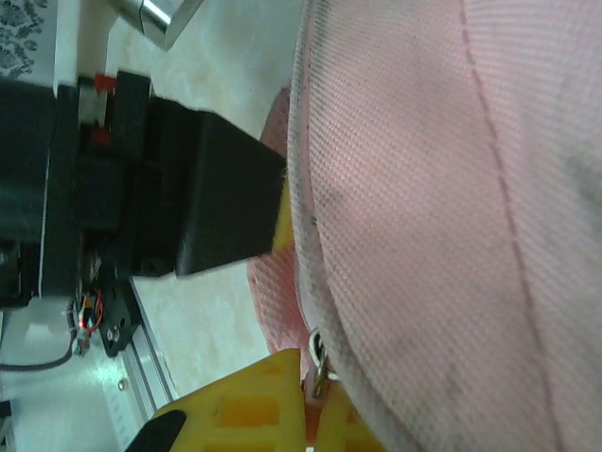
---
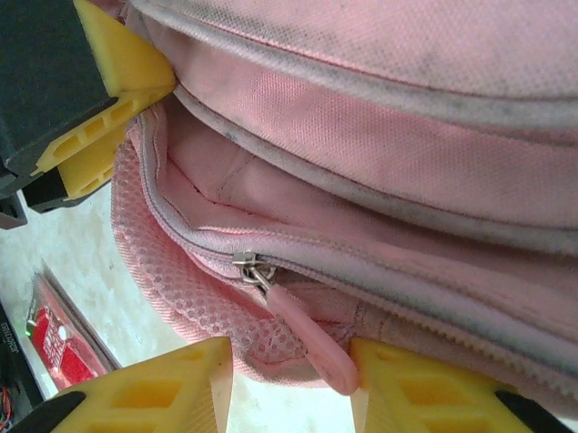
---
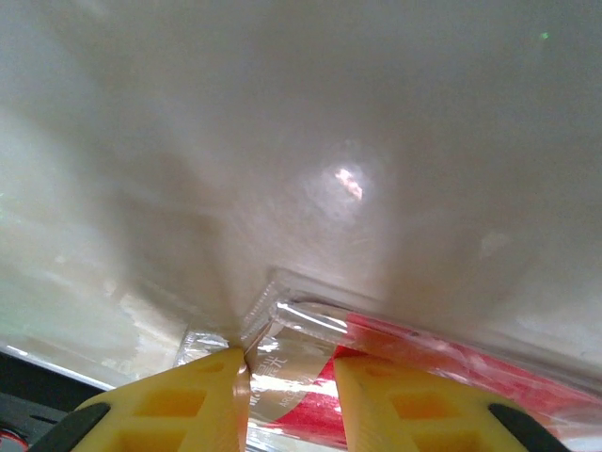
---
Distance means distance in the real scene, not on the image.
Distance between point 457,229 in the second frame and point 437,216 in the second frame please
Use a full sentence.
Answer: The actual distance between point 457,229 in the second frame and point 437,216 in the second frame is close to 0.2 inches.
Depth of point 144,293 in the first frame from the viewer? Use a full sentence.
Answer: The camera is separated from point 144,293 in the first frame by 13.4 inches.
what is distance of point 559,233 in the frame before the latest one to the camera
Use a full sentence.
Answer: From the lens, point 559,233 in the frame before the latest one is about 2.7 inches away.
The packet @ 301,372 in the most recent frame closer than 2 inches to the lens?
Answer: no
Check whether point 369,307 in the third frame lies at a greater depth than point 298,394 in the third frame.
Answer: no
